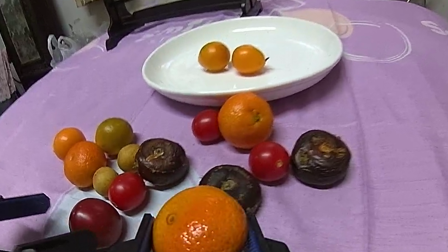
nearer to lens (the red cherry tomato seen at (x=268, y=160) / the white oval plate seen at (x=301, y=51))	the red cherry tomato
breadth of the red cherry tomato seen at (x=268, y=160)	1 inch
